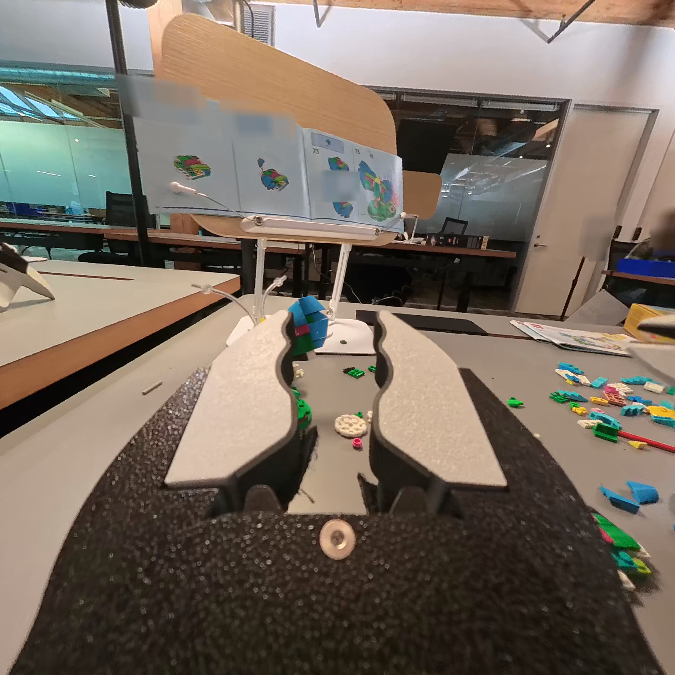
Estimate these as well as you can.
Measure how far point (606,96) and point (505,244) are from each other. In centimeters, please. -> 171.1 centimeters.
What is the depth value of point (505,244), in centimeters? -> 383.5 centimeters.
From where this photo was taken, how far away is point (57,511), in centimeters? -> 16.6 centimeters.
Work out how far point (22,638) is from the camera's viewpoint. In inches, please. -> 4.6 inches.
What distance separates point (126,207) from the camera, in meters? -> 2.780 meters.
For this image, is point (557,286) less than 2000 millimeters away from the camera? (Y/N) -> N.
